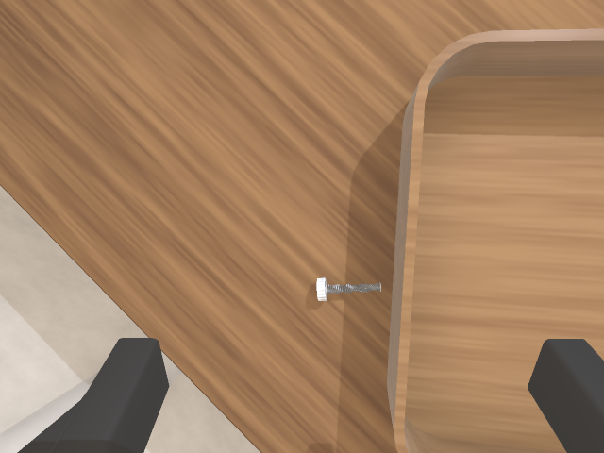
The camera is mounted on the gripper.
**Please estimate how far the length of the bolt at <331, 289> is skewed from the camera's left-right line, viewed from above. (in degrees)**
4°

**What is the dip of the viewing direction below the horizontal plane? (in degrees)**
81°

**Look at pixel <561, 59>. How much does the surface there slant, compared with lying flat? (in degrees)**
90°

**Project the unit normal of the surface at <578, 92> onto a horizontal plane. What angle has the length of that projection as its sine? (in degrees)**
0°

